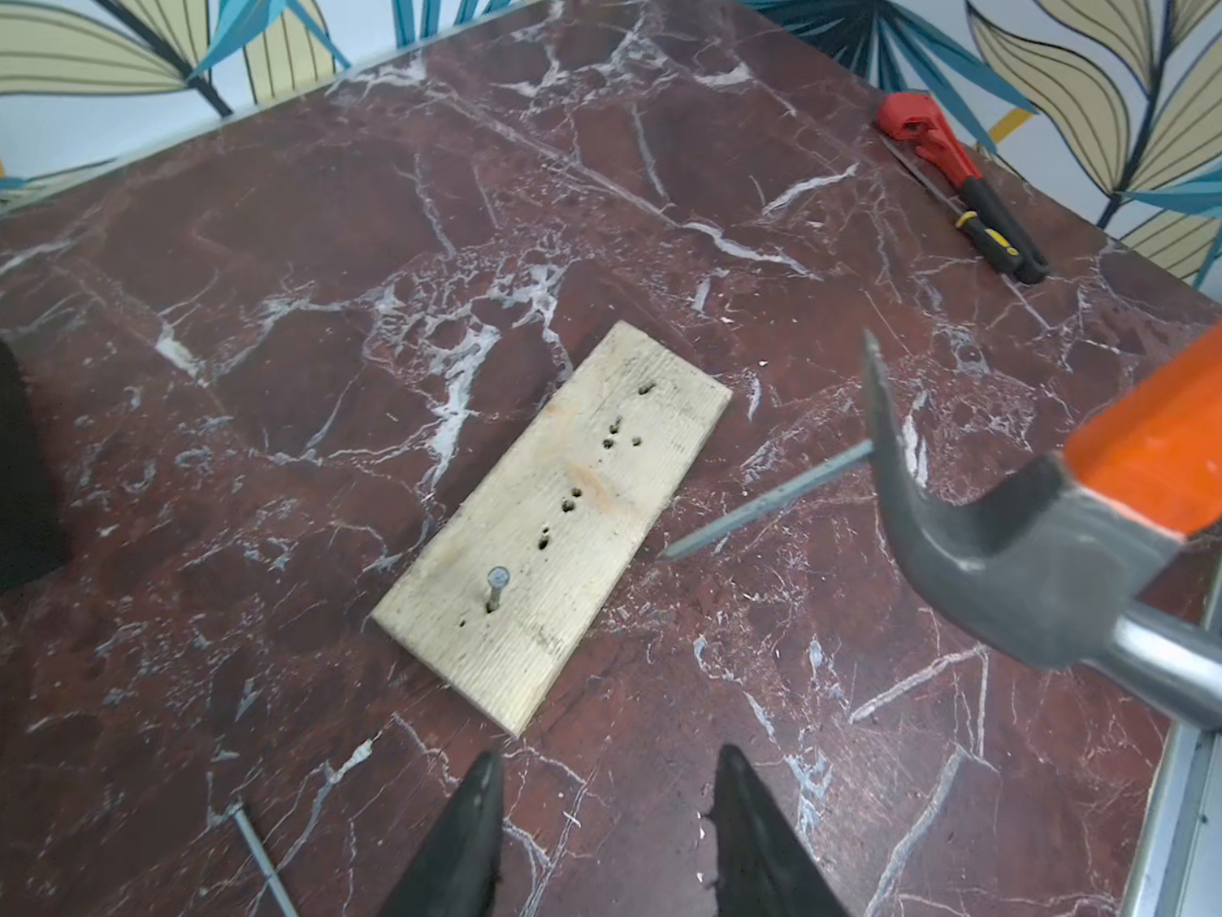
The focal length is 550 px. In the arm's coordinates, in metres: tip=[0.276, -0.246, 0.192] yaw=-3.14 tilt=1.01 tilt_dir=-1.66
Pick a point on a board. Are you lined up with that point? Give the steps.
Board: pixel (556, 519)
Going straight down, the gripper lands at: (549, 788)
Gap right in the image ≈ -0.004 m
Gap up in the image ≈ 0.106 m
Image right, in the arm's axes = (cos(yaw), sin(yaw)) = (cos(-3.14), sin(-3.14)) = (-1.000, -0.002)
Image up, in the arm's axes = (-sin(yaw), cos(yaw)) = (0.002, -1.000)
Move = gap right × image right + gap up × image up = -0.004 × (-1.000, -0.002) + 0.106 × (0.002, -1.000) = (0.004, -0.106) m
New position = tip + move = (0.276, -0.246) + (0.004, -0.106) = (0.280, -0.352) m
Distance to move = √(0.004² + (-0.106)²) = 0.106 m
Lined up (within 0.02 m)? 0.106 ≥ 0.02, so no
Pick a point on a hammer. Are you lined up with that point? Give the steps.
Hammer: pixel (1033, 563)
Going straight down, the gripper lands at: (549, 788)
Gap right in the image ≈ 0.086 m
Gap up in the image ≈ 0.034 m
Image right, in the arm's axes = (cos(yaw), sin(yaw)) = (cos(-3.14), sin(-3.14)) = (-1.000, -0.002)
Image up, in the arm's axes = (-sin(yaw), cos(yaw)) = (0.002, -1.000)
Move = gap right × image right + gap up × image up = 0.086 × (-1.000, -0.002) + 0.034 × (0.002, -1.000) = (-0.086, -0.034) m
New position = tip + move = (0.276, -0.246) + (-0.086, -0.034) = (0.190, -0.280) m
Distance to move = √((-0.086)² + (-0.034)²) = 0.092 m
Lined up (within 0.02 m)? 0.092 ≥ 0.02, so no
